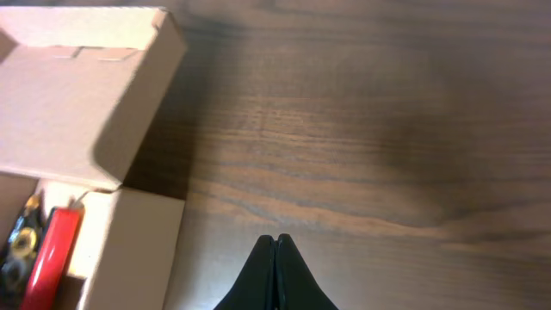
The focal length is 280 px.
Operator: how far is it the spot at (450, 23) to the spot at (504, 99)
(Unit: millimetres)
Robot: 90 mm
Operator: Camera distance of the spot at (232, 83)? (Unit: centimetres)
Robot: 30 cm
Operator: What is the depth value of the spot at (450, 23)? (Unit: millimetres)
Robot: 273 mm
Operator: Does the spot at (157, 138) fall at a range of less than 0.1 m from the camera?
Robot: no
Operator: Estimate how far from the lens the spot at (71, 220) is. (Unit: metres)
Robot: 0.26 m
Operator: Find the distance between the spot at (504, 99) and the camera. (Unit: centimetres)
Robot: 25 cm
